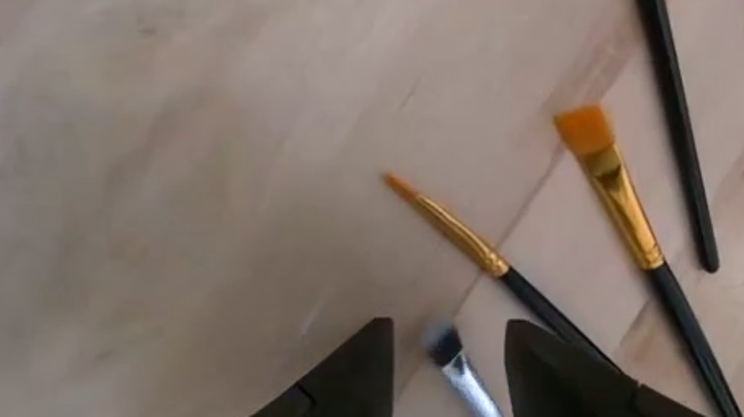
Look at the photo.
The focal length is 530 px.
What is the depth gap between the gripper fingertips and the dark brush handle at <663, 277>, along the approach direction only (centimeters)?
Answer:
Around 2.9 centimeters
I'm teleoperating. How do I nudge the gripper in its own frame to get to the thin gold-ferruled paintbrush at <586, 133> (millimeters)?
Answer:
Right by 32 millimeters, up by 40 millimeters, forward by 27 millimeters
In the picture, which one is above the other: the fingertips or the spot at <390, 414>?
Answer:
The fingertips
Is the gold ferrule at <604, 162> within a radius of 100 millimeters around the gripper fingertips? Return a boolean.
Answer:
True
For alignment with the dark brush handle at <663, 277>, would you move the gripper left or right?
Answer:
Right
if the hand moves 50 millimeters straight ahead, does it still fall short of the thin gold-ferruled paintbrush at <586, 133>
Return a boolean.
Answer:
False
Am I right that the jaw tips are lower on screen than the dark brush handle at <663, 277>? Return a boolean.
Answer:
True
